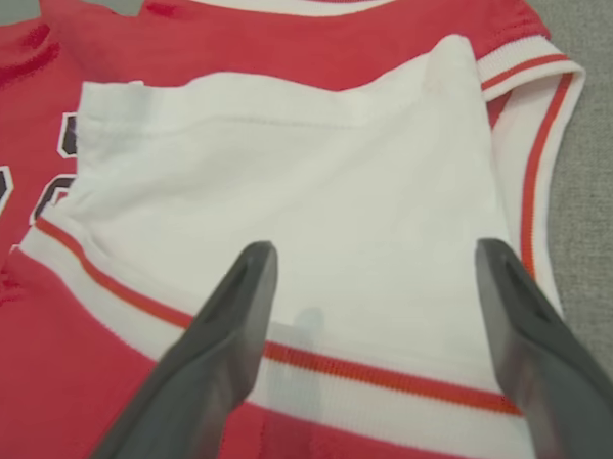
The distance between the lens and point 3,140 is 23.0 centimeters.
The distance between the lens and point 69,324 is 16.4 centimeters.
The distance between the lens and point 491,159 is 14.6 centimeters.
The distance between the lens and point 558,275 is 12.8 centimeters.
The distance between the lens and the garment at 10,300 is 18.0 centimeters.
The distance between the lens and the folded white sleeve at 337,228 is 15.3 centimeters.
